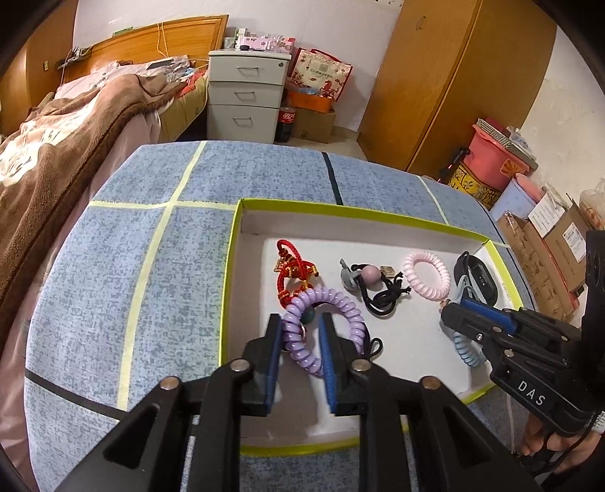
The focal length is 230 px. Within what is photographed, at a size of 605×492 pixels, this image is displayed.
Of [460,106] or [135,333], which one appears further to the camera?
[460,106]

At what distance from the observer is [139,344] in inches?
4.23

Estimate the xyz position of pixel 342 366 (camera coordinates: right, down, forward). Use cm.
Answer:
(1.6, 3.8, 7.7)

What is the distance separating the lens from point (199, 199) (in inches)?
7.32

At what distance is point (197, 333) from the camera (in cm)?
12.3

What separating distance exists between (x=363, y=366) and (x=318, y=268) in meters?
0.099

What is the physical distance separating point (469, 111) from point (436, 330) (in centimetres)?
104.7

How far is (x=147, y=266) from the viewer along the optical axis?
5.44 inches

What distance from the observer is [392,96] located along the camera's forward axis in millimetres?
989

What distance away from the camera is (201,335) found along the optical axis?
4.82 inches

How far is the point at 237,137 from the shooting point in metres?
1.105

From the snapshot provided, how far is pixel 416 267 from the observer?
19.0 centimetres

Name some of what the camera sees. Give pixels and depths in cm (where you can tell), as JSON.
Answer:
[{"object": "purple coil band", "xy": [307, 359]}, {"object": "tray", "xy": [251, 277], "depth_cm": 15.2}]

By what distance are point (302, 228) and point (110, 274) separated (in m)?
0.150

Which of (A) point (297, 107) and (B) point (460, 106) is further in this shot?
(A) point (297, 107)

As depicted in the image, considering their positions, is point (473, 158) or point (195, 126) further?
point (195, 126)

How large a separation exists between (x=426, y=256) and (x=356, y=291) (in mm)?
89

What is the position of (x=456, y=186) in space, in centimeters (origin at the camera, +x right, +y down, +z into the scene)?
(73.2, -34.3, 86.5)
